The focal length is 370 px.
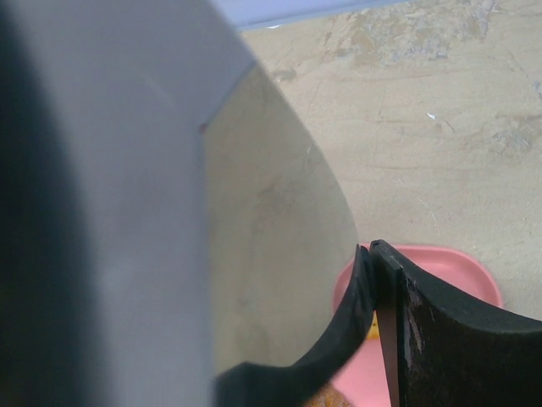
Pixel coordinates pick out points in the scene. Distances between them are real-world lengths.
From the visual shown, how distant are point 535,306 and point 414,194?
0.104m

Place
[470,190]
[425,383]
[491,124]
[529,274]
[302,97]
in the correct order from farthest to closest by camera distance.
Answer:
[302,97] > [491,124] > [470,190] > [529,274] > [425,383]

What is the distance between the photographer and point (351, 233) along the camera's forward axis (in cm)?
25.8

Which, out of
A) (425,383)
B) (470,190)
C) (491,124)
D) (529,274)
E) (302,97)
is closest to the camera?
(425,383)

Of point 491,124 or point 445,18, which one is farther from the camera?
point 445,18

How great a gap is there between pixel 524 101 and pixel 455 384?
29.5cm

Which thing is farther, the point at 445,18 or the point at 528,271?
the point at 445,18

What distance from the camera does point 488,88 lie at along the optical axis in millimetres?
286

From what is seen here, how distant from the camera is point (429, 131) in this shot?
0.915ft

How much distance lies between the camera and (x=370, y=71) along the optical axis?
31.9 centimetres

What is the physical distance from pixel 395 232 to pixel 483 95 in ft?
0.468

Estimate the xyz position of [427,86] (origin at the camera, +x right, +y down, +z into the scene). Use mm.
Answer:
(132, -99, 299)

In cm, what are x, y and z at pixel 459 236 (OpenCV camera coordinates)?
(12.8, 2.2, 23.8)

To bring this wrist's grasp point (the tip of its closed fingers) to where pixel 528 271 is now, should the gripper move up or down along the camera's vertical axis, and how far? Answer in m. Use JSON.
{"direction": "down", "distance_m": 0.026}

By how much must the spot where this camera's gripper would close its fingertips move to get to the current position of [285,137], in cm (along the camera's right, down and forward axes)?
(-0.2, -7.2, 15.8)

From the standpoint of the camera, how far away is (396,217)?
254mm

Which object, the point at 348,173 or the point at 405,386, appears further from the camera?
the point at 348,173

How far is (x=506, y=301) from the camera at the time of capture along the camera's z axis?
0.700ft

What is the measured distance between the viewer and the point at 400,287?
96mm

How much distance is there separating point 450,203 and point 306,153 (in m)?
0.117

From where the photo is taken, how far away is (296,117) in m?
0.317

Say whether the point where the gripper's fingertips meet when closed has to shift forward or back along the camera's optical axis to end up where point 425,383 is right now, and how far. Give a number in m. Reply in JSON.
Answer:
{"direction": "back", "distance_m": 0.073}

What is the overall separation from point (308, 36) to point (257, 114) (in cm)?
10.2

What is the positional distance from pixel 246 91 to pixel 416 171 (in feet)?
0.550

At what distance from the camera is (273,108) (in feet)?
1.064

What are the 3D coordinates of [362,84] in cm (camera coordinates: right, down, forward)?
(8.0, -10.3, 31.4)

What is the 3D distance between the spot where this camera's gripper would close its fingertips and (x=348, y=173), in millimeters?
143
